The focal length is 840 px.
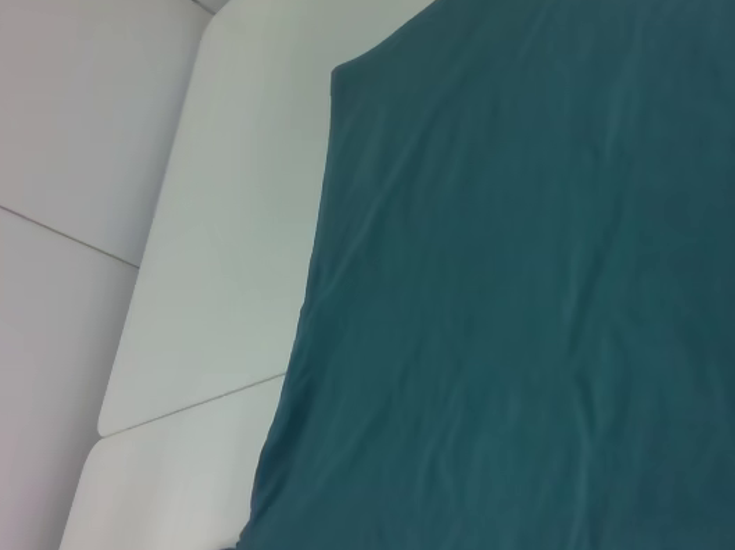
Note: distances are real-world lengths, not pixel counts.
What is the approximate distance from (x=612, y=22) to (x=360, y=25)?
33.2 centimetres

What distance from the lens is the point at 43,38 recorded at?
1019mm

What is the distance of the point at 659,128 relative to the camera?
447 millimetres

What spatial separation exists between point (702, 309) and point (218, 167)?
652 millimetres

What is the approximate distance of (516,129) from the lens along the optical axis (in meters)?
0.543

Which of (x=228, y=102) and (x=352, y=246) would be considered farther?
(x=228, y=102)

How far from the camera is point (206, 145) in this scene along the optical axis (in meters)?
0.998

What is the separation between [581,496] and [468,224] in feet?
0.680

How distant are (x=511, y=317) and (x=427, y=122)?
21.2 centimetres

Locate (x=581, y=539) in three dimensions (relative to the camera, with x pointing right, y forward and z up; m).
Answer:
(0.097, 0.381, -0.120)

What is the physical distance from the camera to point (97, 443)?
885 millimetres

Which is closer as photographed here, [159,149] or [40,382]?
[40,382]

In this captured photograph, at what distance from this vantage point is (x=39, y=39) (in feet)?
3.334

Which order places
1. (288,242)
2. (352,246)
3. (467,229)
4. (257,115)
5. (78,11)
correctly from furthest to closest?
(78,11) > (257,115) > (288,242) > (352,246) > (467,229)

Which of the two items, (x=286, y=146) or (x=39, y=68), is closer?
(x=286, y=146)

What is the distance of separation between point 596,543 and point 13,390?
0.711m

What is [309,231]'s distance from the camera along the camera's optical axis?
711mm

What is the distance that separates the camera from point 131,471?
792 millimetres

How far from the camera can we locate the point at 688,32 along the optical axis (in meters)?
0.459

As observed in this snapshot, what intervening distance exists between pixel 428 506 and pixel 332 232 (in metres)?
0.274

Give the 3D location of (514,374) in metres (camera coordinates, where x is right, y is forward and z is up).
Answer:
(0.080, 0.456, -0.054)

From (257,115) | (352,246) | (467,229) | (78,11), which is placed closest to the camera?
(467,229)

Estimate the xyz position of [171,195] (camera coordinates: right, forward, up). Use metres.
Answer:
(-0.236, 1.025, 0.096)
